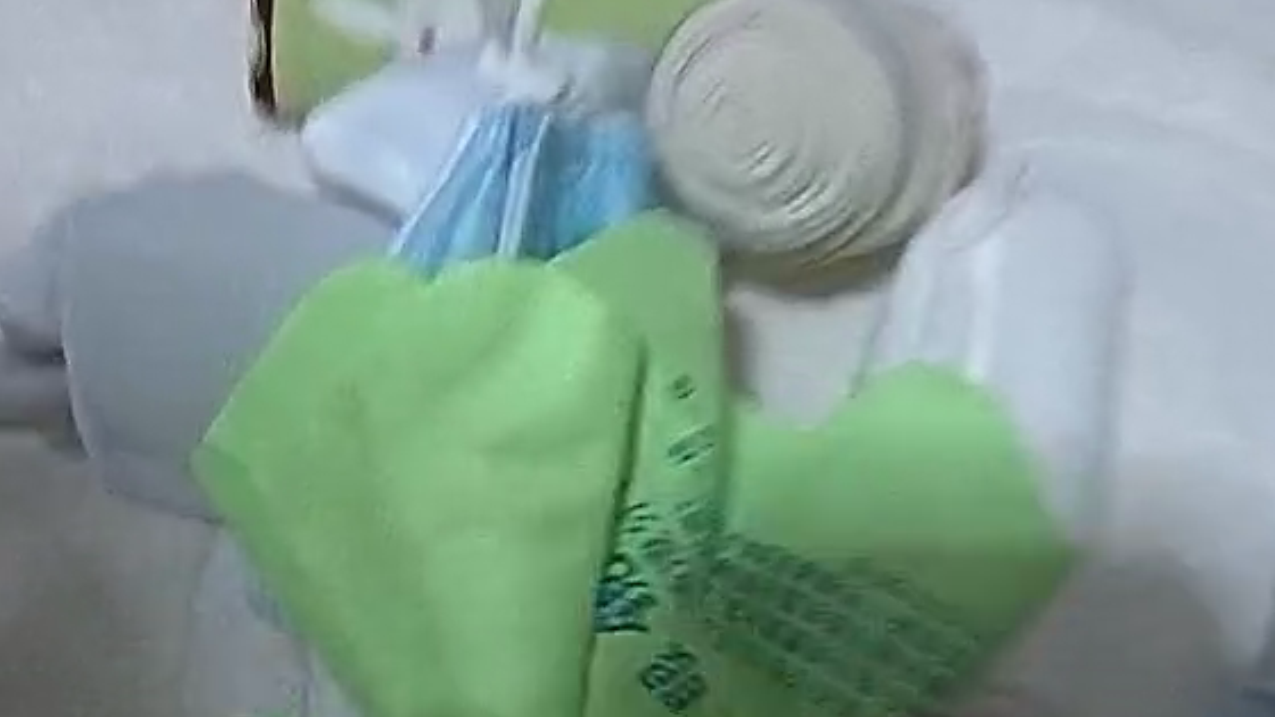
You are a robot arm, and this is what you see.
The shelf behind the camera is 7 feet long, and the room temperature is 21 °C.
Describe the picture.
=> A blurry close-up shows a bright green item with dark printing, a pleated blue item above it, a round cream object, and grey and white items on a pale surface.
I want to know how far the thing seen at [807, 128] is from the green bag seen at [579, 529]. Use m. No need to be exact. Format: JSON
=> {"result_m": 0.07}
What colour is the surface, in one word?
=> White
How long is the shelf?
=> 7 feet
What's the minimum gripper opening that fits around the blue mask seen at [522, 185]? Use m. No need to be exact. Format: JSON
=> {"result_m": 0.02}
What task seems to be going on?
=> Handling or packing soft items
